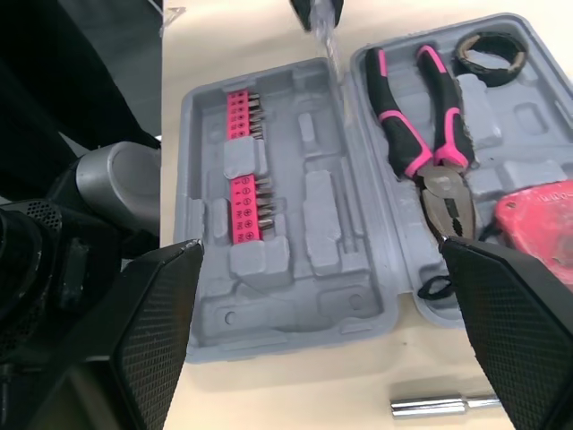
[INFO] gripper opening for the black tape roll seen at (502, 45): 0.04 metres
